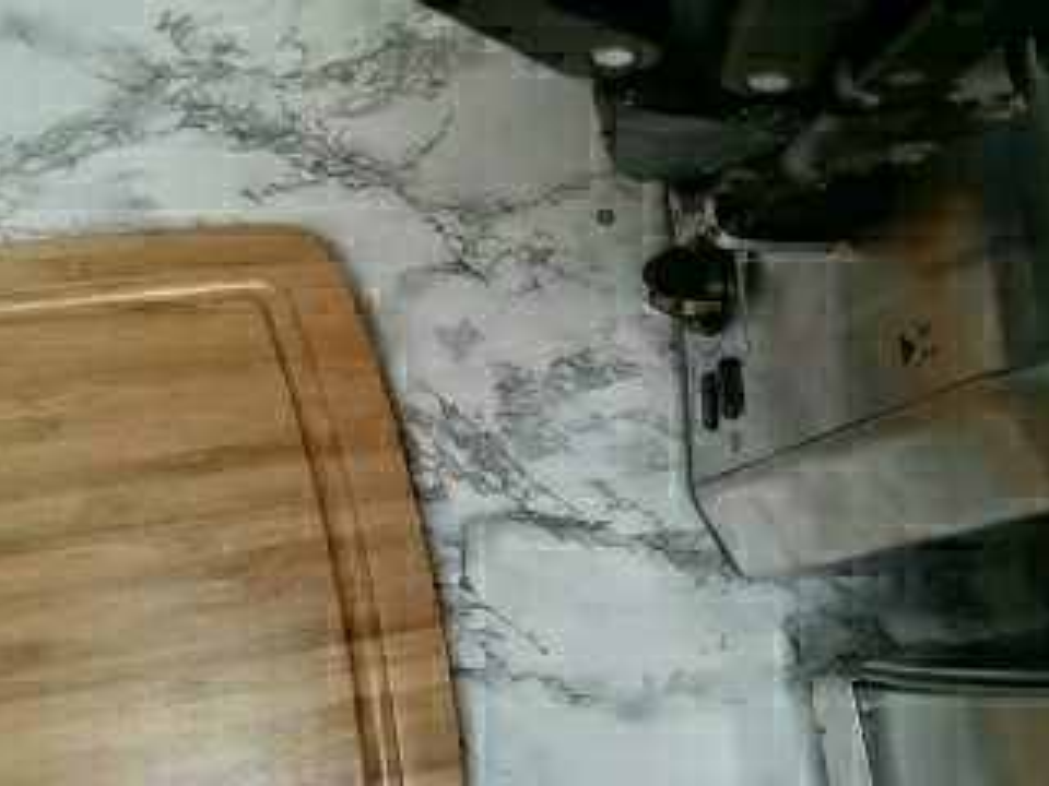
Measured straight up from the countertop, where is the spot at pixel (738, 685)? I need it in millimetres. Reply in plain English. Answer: Its height is 0 mm.
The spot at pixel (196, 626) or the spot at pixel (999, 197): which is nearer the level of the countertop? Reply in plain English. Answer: It's the spot at pixel (196, 626).
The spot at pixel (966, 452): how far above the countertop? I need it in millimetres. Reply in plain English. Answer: It's 143 mm up.
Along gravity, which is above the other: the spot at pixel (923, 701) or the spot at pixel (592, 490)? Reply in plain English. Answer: The spot at pixel (923, 701) is higher.
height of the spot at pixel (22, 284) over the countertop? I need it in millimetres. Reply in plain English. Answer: It's 20 mm up.
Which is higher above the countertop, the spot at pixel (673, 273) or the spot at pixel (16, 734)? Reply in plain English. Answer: It's the spot at pixel (673, 273).
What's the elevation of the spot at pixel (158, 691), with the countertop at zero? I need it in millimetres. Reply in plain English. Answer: It's 19 mm up.
